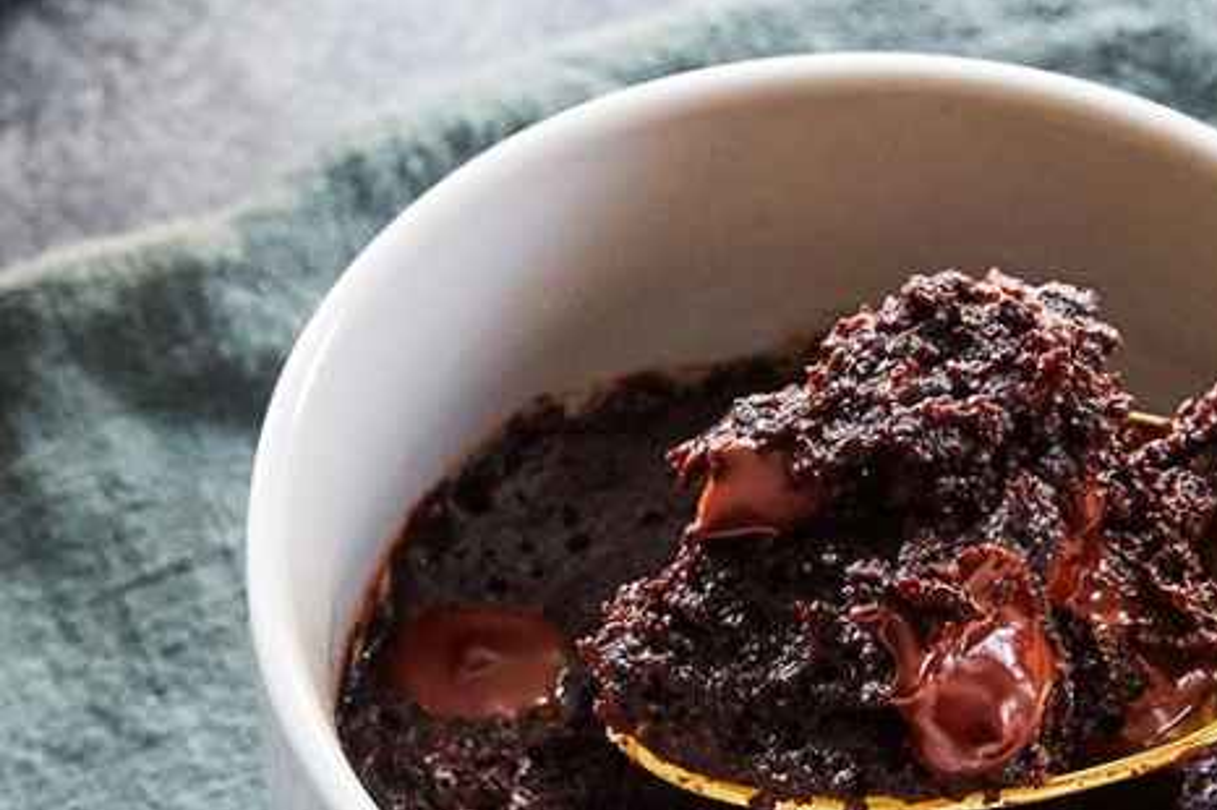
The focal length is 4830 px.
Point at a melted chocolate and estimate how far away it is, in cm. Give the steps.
Pixel: (972, 670)
Edge pixels: (954, 785), (991, 547)
Span in the image = √((991 − 954)² + (785 − 547)²) = 241 px
Actual span ≈ 1.8 cm
Distance = focal length × actual span ÷ span in the image = 4830 × 1.8 ÷ 241 = 36.1 cm
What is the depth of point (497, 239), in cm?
38.7
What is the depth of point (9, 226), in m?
0.486
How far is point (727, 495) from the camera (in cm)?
36.4
